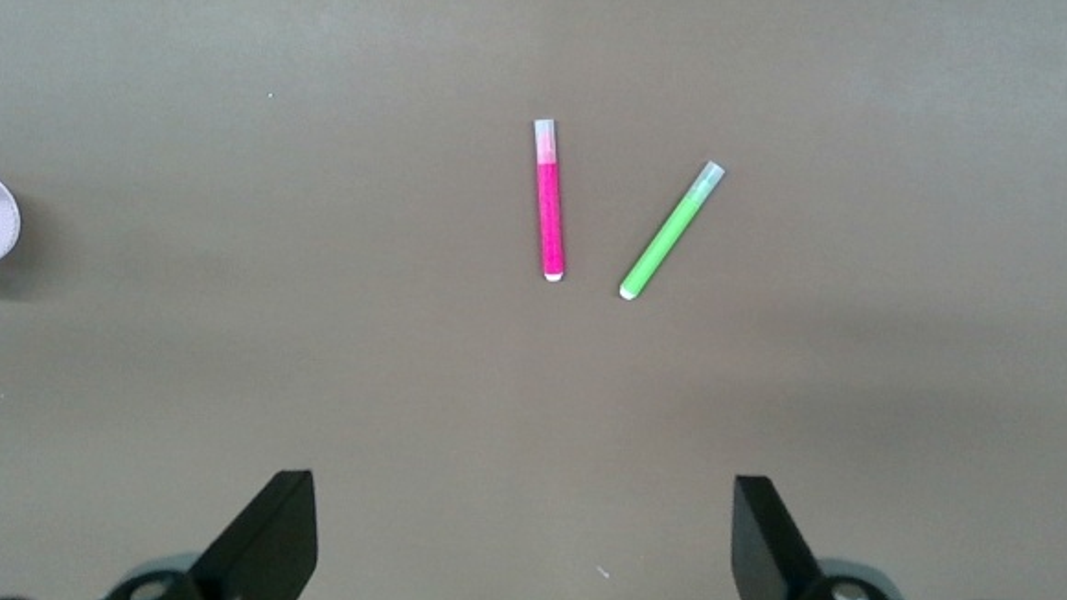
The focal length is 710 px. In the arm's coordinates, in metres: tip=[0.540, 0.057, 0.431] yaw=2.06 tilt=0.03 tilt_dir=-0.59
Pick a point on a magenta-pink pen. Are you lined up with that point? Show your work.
Magenta-pink pen: at (543, 129)
Where the gripper would land: (576, 237)
Gap right in the picture ≈ -0.025 m
Gap up in the picture ≈ 0.088 m
Picture right, in the arm's axes = (cos(yaw), sin(yaw)) = (cos(2.06), sin(2.06)) = (-0.470, 0.883)
Picture up, in the arm's axes = (-sin(yaw), cos(yaw)) = (-0.883, -0.470)
Move = gap right × picture right + gap up × picture up = -0.025 × (-0.470, 0.883) + 0.088 × (-0.883, -0.470) = (-0.066, -0.063) m
Goal = tip + move = (0.540, 0.057) + (-0.066, -0.063) = (0.474, -0.006) m
Distance to move = √((-0.066)² + (-0.063)²) = 0.091 m
Lined up (within 0.02 m)? 0.091 ≥ 0.02, so no
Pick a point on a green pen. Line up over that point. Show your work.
Green pen: at (677, 221)
Where the gripper would land: (576, 237)
Gap right in the picture ≈ 0.083 m
Gap up in the picture ≈ 0.014 m
Picture right, in the arm's axes = (cos(yaw), sin(yaw)) = (cos(2.06), sin(2.06)) = (-0.470, 0.883)
Picture up, in the arm's axes = (-sin(yaw), cos(yaw)) = (-0.883, -0.470)
Move = gap right × picture right + gap up × picture up = 0.083 × (-0.470, 0.883) + 0.014 × (-0.883, -0.470) = (-0.051, 0.067) m
Goal = tip + move = (0.540, 0.057) + (-0.051, 0.067) = (0.489, 0.124) m
Distance to move = √((-0.051)² + 0.067²) = 0.084 m
Lined up to begin with (within 0.02 m)? 0.084 ≥ 0.02, so no
